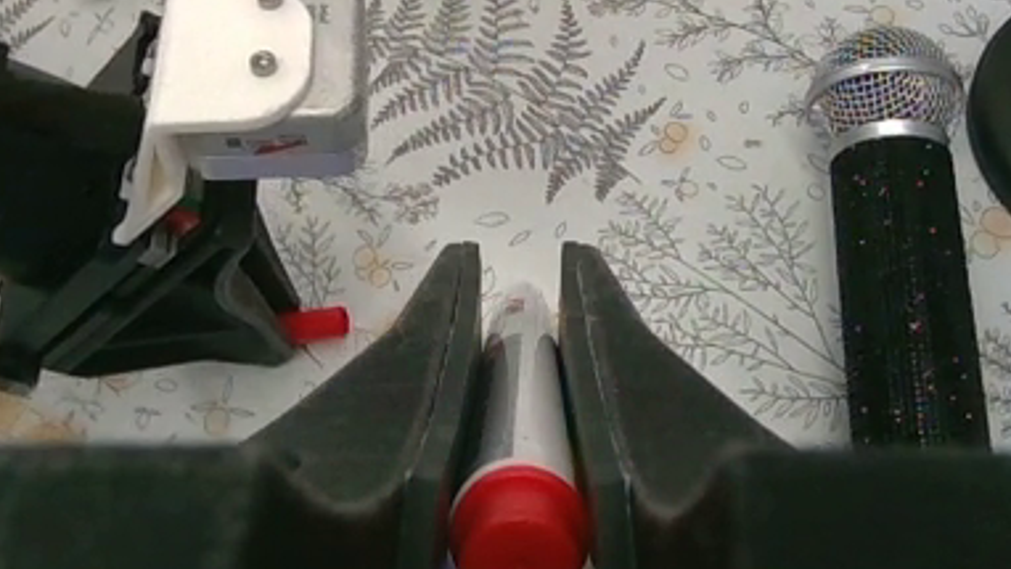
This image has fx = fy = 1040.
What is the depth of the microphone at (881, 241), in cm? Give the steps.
Actual size ≈ 3.8 cm
Endpoints: (835, 245), (961, 235)
Size in pixels = √((961 - 835)² + (245 - 235)²) = 126 px
Distance from the camera = focal length × actual size / size in pixels = 1040 × 3.8 / 126 = 31.4 cm
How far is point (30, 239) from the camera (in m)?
0.26
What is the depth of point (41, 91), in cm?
26.4
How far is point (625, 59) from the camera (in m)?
0.41
